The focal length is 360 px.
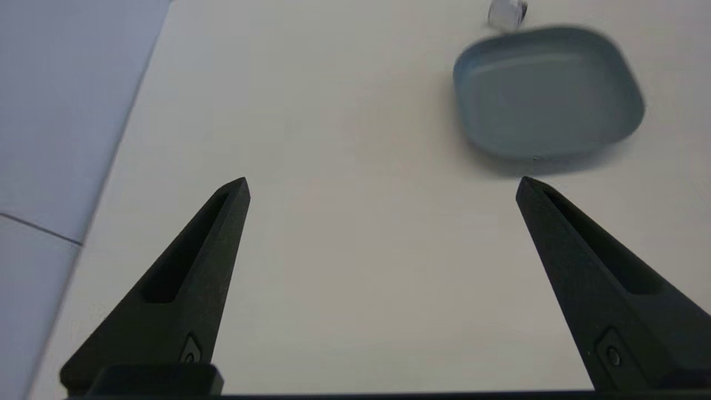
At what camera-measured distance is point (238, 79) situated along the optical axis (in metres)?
0.416

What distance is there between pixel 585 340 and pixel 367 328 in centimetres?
18.6

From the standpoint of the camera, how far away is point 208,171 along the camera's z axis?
1.176ft

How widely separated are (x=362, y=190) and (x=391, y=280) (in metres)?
0.083

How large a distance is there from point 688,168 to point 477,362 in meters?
0.208

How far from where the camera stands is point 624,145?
27.5cm

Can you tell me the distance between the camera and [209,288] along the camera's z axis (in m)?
0.084

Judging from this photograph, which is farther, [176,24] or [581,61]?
[176,24]

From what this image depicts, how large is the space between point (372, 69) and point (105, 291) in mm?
331

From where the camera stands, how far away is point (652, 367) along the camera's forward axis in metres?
0.064

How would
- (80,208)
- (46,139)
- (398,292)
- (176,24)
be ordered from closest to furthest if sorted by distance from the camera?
(398,292)
(46,139)
(80,208)
(176,24)

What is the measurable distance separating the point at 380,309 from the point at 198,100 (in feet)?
1.065

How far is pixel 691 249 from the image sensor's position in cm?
23.2

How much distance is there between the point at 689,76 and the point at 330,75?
1.040 ft

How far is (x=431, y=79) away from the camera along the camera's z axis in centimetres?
35.0

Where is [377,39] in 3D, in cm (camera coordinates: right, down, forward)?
(1.9, -18.3, 39.5)

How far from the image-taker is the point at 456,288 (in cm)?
25.4

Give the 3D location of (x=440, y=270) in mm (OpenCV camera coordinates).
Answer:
(58, 48, 262)

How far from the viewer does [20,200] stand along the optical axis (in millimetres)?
306

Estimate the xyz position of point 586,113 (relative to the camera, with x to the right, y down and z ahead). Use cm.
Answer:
(18.4, -7.4, 29.0)

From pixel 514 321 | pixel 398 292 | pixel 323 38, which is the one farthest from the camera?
pixel 323 38

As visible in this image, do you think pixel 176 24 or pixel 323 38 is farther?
pixel 176 24

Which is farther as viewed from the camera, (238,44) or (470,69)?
(238,44)
